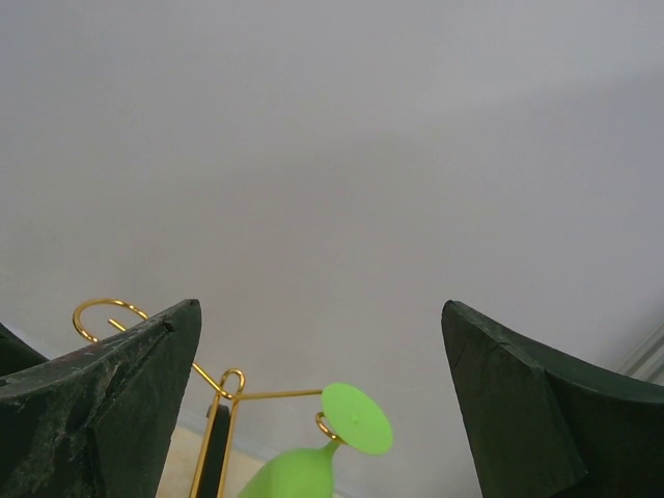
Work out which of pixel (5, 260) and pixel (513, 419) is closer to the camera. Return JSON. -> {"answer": "pixel (513, 419)"}
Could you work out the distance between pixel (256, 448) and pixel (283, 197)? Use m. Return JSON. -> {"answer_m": 0.399}
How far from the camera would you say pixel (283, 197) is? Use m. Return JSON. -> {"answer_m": 0.496}
